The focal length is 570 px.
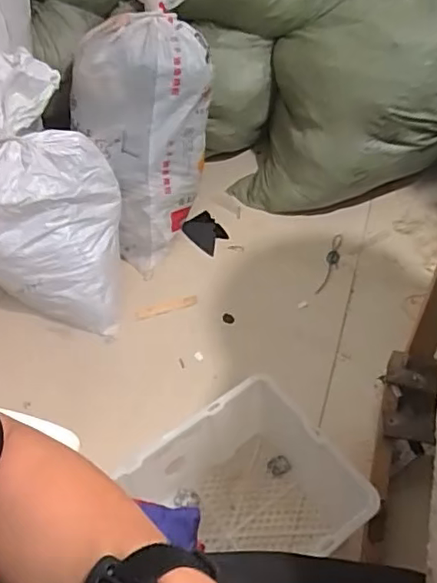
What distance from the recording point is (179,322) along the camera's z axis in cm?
133.4

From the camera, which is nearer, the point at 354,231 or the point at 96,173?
the point at 96,173

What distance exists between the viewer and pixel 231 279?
1.378 m

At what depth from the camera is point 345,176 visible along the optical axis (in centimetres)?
139.6

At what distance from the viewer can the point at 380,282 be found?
1.372 meters

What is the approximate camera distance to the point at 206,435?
1139 mm

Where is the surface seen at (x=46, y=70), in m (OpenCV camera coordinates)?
(-0.377, -0.485, 1.229)

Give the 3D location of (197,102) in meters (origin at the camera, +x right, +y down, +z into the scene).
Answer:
(-0.047, -0.432, 1.299)

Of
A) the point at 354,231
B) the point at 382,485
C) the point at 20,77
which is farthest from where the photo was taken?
the point at 354,231

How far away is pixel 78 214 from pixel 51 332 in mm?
299

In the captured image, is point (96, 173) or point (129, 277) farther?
point (129, 277)

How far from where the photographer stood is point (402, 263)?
1.403 metres

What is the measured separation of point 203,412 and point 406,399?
0.393m

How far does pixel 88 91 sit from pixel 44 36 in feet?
0.801

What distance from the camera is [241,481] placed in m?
1.106

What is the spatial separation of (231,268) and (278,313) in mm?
167

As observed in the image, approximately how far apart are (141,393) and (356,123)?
2.566 feet

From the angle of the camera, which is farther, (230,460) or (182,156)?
(182,156)

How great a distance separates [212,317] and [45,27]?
33.07 inches

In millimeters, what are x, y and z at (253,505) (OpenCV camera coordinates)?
(65, 394, 1081)

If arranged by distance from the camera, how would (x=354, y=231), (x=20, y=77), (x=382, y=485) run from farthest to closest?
(x=354, y=231)
(x=20, y=77)
(x=382, y=485)

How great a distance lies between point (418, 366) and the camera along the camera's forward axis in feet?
3.622

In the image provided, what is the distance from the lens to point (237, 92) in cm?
146.6
